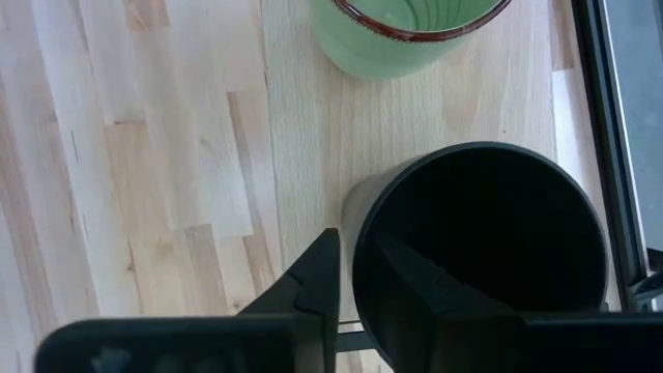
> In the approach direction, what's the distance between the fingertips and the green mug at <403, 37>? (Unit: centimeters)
approx. 3.8 cm
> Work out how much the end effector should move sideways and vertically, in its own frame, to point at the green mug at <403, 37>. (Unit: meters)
0.016 m to the right, then 0.063 m up
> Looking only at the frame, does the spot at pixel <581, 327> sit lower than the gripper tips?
yes
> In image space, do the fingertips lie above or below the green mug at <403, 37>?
below
